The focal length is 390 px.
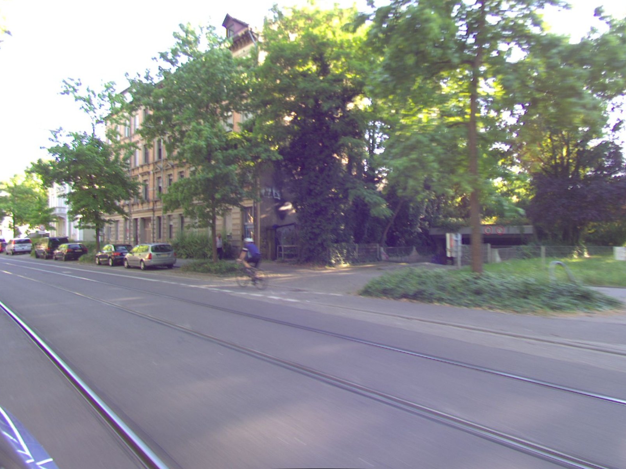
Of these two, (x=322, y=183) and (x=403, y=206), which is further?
(x=403, y=206)

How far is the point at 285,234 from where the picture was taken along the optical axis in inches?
1077

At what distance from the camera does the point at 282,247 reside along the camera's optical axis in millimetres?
27154

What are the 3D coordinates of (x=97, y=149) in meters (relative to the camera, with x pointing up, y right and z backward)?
(6.32, -16.36, -30.10)

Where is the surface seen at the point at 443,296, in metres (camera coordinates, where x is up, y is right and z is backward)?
(-1.45, 3.16, -9.40)

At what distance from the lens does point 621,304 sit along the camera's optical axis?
8472 millimetres

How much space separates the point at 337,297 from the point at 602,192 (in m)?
20.0

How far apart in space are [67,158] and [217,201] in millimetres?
14793

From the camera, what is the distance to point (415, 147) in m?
9.78

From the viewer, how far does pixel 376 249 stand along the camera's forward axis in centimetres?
2470

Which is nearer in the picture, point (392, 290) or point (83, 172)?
point (392, 290)

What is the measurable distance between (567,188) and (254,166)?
18.3m

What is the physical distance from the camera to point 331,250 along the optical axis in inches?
836

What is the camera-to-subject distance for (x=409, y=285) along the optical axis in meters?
10.4

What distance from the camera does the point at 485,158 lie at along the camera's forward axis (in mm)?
9870

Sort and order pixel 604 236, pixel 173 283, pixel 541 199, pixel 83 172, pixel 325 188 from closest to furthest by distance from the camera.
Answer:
pixel 173 283 < pixel 325 188 < pixel 541 199 < pixel 83 172 < pixel 604 236

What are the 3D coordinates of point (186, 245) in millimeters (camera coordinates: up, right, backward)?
(-771, -9337, -29044)

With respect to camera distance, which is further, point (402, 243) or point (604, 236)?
point (604, 236)

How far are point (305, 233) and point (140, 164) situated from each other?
2404 cm

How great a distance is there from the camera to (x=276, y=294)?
11.3m

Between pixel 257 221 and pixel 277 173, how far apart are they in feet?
15.4

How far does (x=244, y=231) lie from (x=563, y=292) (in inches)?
838

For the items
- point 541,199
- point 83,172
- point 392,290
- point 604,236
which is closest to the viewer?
point 392,290
